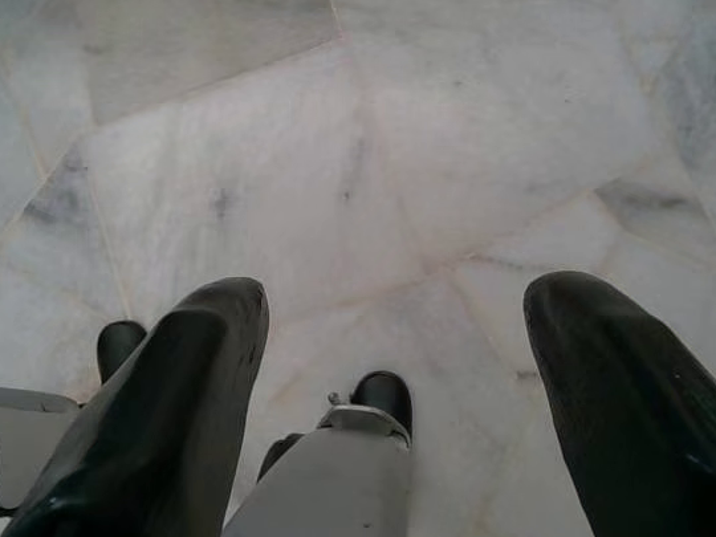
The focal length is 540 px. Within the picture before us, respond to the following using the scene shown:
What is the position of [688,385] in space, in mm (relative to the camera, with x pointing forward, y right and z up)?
(64, 39, -14)

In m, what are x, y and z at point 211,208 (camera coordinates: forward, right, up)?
(0.653, -0.181, 0.073)

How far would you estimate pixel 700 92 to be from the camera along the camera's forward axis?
614 millimetres

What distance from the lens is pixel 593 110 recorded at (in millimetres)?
624

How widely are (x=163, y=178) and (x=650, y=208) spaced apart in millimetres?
583

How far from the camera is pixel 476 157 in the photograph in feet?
2.072

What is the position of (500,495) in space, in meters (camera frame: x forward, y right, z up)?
(0.617, 0.161, -0.257)

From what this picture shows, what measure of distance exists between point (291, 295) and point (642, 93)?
47.8 cm

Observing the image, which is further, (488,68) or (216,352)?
(488,68)

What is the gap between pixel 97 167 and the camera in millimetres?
666

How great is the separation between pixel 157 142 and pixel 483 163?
403 millimetres

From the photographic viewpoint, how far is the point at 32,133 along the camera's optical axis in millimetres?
676

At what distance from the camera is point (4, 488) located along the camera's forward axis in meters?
0.358

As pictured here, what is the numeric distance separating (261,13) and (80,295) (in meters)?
0.419

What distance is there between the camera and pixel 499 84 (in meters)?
0.633

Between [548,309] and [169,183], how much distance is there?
2.084 ft

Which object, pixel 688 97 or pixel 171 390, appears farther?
pixel 688 97

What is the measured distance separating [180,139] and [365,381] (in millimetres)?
372

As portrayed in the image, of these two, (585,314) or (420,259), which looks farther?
(420,259)

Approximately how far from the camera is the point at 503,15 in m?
0.635

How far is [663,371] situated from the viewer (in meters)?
0.066
